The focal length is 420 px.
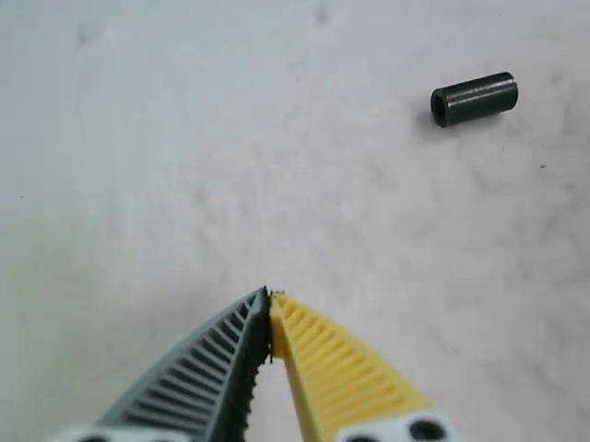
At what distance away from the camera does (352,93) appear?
0.706 feet

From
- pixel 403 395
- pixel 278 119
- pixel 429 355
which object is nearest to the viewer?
pixel 403 395

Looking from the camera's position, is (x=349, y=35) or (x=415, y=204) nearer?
(x=415, y=204)

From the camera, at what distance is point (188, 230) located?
0.624 feet

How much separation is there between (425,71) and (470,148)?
0.168 ft

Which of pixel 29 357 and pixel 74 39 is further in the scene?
pixel 74 39

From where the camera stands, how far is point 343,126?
0.207m

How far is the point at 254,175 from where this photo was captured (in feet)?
0.655

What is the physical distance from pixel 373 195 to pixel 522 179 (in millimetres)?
66

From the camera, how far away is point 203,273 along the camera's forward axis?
0.181m

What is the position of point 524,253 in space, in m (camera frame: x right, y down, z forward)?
(0.094, 0.012, 0.172)

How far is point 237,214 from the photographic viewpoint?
192 millimetres

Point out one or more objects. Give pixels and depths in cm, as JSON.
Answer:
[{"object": "loose black sleeve", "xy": [475, 98], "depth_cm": 18.8}]

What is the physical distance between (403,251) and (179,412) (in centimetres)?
12.1

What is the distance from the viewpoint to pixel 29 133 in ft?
0.729

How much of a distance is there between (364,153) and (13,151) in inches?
7.15

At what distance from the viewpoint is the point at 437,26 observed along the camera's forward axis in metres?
0.230

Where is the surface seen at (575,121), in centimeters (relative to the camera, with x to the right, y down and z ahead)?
(13.1, -4.8, 19.6)
